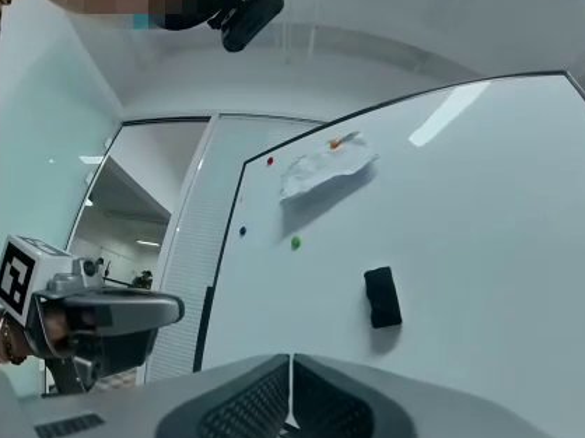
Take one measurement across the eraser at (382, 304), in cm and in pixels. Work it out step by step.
Actual size ~ 10.8 cm
Endpoints: (376, 269), (387, 327)
Size in pixels = sqrt((387 - 376)**2 + (327 - 269)**2) = 59 px
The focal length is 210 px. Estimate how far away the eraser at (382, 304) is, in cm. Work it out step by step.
Distance = focal length * actual size / size in pixels = 210 * 10.8 / 59 = 38.4 cm
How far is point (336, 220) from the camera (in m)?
0.523
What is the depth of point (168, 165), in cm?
219.0
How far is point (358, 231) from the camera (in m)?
0.474
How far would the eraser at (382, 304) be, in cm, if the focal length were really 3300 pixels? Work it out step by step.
Distance = focal length * actual size / size in pixels = 3300 * 10.8 / 59 = 604.1 cm
